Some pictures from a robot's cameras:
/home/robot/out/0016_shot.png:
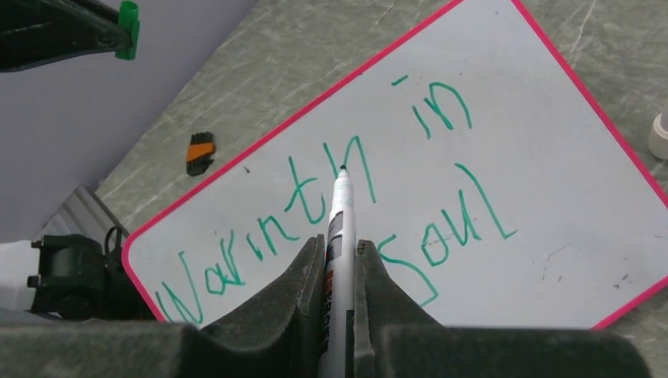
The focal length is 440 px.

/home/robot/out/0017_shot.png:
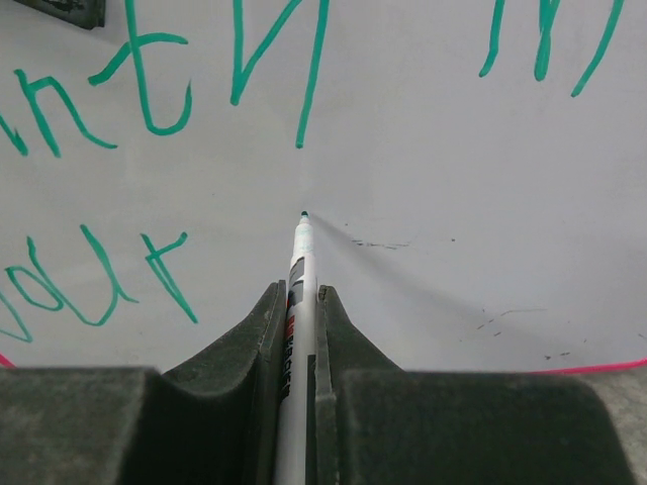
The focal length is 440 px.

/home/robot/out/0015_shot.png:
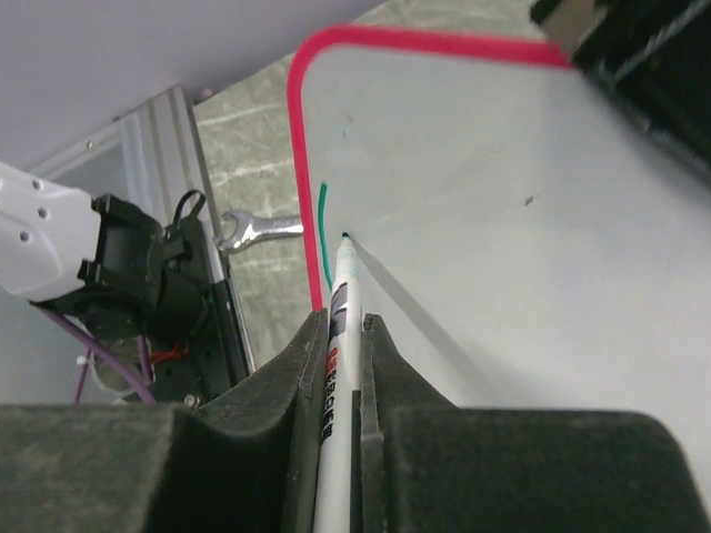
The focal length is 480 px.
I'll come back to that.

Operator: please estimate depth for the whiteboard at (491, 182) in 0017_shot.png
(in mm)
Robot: 194 mm
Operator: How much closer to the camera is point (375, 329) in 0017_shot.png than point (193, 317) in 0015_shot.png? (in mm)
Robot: 156 mm
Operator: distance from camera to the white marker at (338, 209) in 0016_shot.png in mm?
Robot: 157 mm
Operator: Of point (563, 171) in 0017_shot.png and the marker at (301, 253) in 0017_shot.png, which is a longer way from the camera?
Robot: point (563, 171) in 0017_shot.png
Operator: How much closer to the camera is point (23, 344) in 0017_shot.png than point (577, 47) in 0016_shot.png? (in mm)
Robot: 241 mm
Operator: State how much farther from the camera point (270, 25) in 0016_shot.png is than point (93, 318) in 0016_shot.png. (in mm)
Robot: 245 mm
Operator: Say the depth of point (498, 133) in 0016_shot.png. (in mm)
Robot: 366 mm
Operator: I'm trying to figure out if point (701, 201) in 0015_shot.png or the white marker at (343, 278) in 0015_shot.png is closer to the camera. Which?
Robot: point (701, 201) in 0015_shot.png
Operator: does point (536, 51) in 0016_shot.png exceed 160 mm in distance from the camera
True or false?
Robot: true
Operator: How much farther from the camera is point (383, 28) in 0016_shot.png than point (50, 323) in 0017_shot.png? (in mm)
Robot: 406 mm
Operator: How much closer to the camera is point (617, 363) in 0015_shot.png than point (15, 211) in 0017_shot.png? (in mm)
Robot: 51 mm
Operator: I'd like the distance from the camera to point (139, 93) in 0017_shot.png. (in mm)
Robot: 163 mm
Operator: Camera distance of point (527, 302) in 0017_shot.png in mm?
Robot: 251 mm
